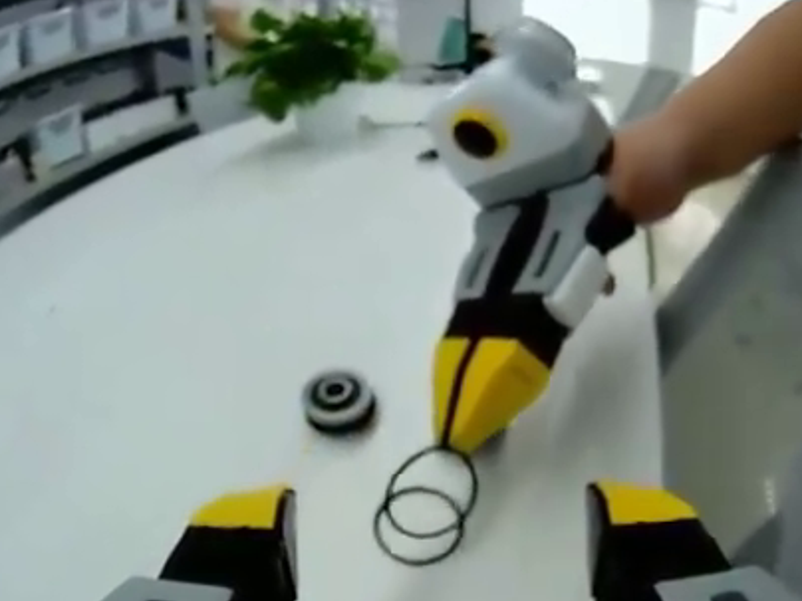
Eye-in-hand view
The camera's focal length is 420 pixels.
<question>Report the depth value at the potted plant. Give it in centimetres. Answer in a sentence.</question>
<answer>In camera coordinates, the potted plant has a depth of 68.3 cm.</answer>
<question>Find a white table and give the pixel.</question>
<answer>86,326</answer>
<question>Camera-to-metal wheel range, in centimetres? Answer in a sentence.</question>
<answer>From the viewpoint of this photo, the metal wheel is 22.8 cm away.</answer>
